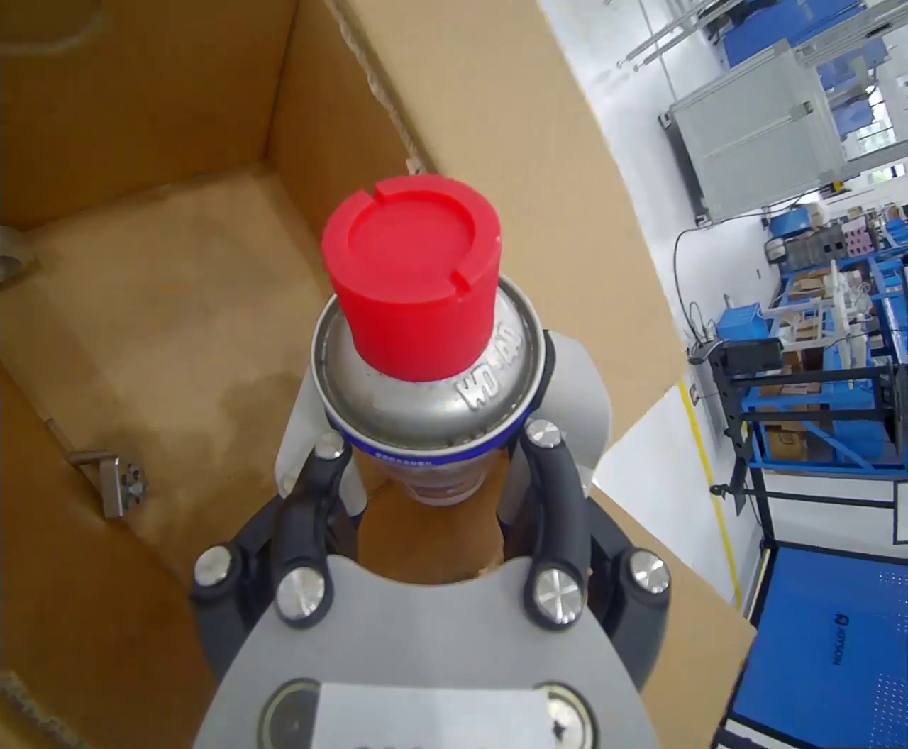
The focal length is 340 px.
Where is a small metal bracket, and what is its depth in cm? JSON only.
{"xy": [118, 481], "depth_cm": 19.9}
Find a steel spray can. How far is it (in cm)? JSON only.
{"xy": [425, 406], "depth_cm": 8.2}
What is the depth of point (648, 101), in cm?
222.9
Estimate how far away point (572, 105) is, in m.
0.192
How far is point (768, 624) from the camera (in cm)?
202.6
